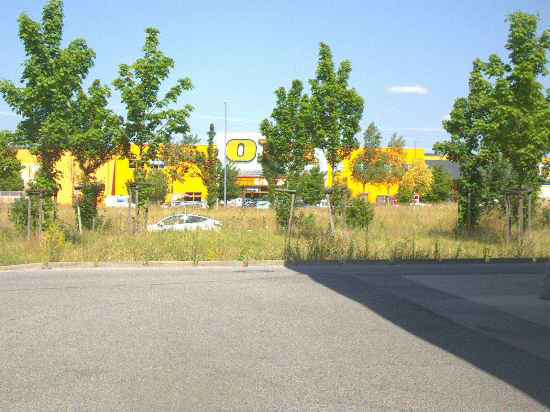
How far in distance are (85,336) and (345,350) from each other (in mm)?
3006

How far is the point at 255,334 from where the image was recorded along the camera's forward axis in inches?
513

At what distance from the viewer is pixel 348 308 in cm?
1602

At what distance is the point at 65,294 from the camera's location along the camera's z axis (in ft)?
61.0

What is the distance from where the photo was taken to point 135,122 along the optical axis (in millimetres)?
34472

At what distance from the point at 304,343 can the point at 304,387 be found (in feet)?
9.80

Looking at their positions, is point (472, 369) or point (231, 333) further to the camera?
point (231, 333)

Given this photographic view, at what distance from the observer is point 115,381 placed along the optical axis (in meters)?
9.57

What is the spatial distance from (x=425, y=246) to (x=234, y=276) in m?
8.72

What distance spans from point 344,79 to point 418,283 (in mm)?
12454

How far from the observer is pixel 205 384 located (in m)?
9.46

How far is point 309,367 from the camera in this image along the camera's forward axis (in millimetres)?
10472

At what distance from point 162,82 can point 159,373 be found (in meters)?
24.3

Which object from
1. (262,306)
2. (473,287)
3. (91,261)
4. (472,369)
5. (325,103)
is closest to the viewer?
(472,369)

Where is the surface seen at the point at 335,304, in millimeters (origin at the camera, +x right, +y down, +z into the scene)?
(857, 1374, 16647)

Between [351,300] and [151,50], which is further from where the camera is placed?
[151,50]

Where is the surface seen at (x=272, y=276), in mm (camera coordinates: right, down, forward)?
(-48, 1333, 22237)

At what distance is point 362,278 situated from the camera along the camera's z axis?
21487mm

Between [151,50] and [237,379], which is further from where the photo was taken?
[151,50]

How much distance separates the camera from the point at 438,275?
2258cm

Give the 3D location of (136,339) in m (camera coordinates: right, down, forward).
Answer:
(-1.47, 1.41, 12.46)

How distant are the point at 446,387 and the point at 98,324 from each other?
573 cm

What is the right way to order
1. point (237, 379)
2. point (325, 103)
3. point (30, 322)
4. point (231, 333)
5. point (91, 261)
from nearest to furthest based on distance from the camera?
point (237, 379), point (231, 333), point (30, 322), point (91, 261), point (325, 103)
